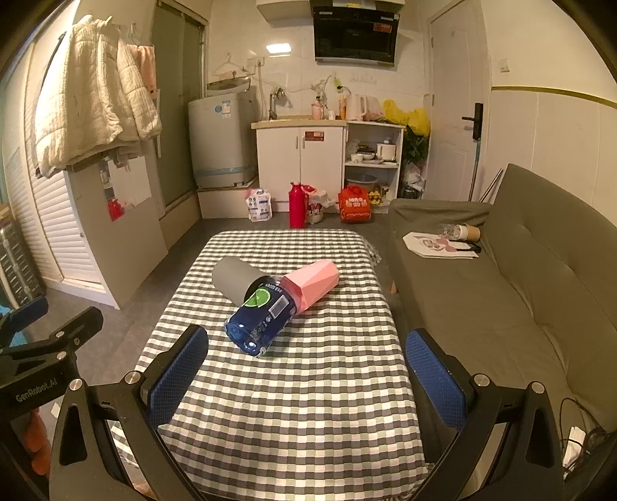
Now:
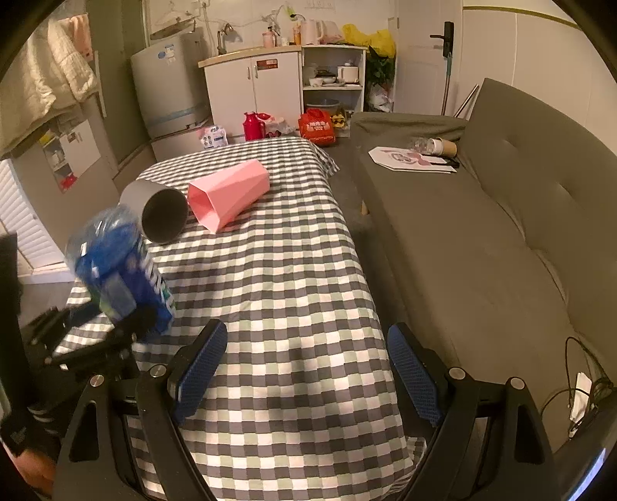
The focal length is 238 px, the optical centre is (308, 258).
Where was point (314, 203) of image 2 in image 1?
[370, 300]
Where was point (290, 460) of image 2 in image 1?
[354, 465]
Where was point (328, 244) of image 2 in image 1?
[381, 332]
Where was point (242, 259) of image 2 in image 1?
[321, 338]
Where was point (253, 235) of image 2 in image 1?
[328, 321]
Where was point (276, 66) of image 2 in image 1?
[322, 138]
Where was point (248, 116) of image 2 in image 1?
[294, 186]
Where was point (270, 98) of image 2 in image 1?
[314, 170]
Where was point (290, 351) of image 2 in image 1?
[357, 400]
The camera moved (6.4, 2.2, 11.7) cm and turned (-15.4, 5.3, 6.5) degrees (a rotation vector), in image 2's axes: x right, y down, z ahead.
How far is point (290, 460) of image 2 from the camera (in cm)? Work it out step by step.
Match in image 1: (354, 465)
Lens distortion: too large to triangulate
Estimated depth ≈ 12.0 cm
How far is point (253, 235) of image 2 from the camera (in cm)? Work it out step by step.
Match in image 1: (328, 321)
Lens distortion: small
With the camera's turn undone = (328, 321) rotated by (15.4, -5.3, -6.5) degrees = (309, 254)
Shift in x = 309 - 253 = 56 px
Pixels from centre = 309 - 308 = 1 px
Depth = (focal length · move right - pixels from centre · move ahead) / shift = (238 · 6.4 - 1 · 11.7) / 56 = (1523.2 - 11.7) / 56 = 1511.5 / 56 = 27.0 cm
